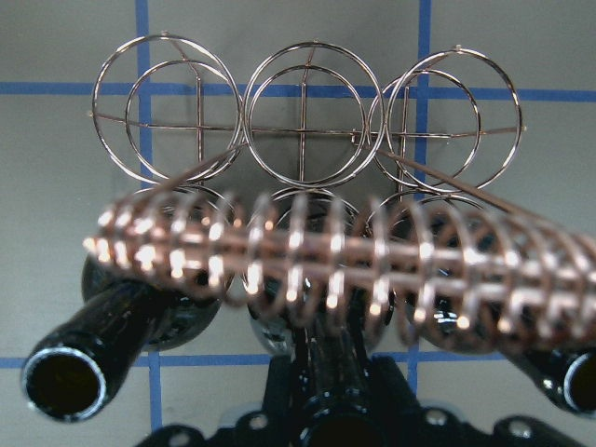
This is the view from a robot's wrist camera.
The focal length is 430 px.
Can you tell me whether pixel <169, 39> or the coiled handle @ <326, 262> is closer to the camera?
coiled handle @ <326, 262>

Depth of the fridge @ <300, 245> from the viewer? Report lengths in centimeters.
Can't see any fridge.

